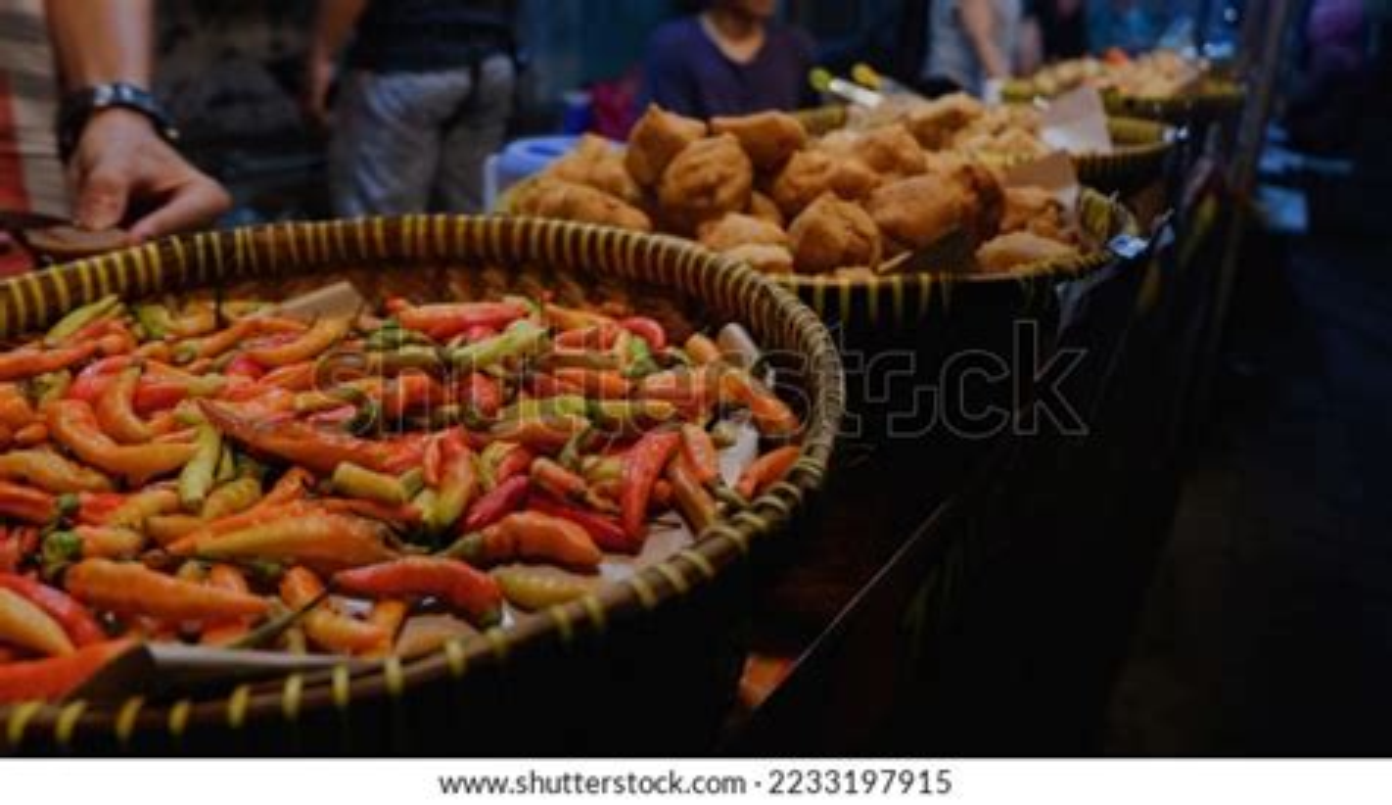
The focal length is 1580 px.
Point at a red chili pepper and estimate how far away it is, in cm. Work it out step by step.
Position in the image: (154, 591)
Edges: (66, 577), (262, 612)
Size in the image = √((262 - 66)² + (612 - 577)²) = 199 px
Actual size ≈ 5.1 cm
Distance from the camera = focal length · actual size / size in the image = 1580 · 5.1 / 199 = 40.5 cm
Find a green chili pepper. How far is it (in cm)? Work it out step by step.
Position in the image: (500, 348)
Edges: (450, 362), (544, 333)
Size in the image = √((544 - 450)² + (362 - 333)²) = 98 px
Actual size ≈ 3.3 cm
Distance from the camera = focal length · actual size / size in the image = 1580 · 3.3 / 98 = 53.2 cm
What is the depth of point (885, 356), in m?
0.524
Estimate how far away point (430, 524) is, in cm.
44.4
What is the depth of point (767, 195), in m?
0.666
